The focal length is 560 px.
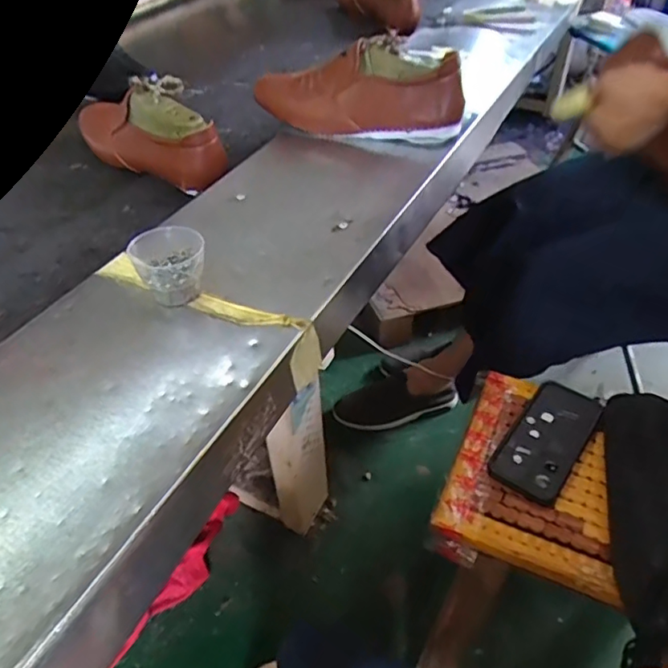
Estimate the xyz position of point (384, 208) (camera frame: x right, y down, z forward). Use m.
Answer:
(0.055, -0.138, 0.618)

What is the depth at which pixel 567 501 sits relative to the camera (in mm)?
618

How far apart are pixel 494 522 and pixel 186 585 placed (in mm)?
649

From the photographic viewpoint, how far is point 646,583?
52.2cm

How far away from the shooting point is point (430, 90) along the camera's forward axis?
684mm

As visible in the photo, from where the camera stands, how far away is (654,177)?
2.815 feet

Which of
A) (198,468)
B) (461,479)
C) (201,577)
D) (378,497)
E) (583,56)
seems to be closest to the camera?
(198,468)

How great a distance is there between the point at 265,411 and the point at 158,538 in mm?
120

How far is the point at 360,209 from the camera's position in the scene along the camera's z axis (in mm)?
607

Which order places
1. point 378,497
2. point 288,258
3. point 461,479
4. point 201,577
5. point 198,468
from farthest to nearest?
point 378,497 → point 201,577 → point 461,479 → point 288,258 → point 198,468

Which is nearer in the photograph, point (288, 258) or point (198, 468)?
point (198, 468)

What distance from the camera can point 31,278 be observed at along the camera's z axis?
601mm

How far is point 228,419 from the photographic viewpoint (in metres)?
0.41

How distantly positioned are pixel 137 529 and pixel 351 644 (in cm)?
77.7

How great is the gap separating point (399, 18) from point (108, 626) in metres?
1.24

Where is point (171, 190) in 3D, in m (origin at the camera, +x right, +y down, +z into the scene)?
(-0.215, -0.190, 0.743)

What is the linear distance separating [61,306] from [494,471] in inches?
19.00

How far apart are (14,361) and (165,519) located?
0.20 meters

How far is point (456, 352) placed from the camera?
104.5cm

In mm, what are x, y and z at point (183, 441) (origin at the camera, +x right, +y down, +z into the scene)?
(-106, 76, 395)

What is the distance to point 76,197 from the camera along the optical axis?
716 millimetres

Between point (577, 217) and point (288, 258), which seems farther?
point (577, 217)

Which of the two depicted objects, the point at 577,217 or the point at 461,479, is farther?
the point at 577,217
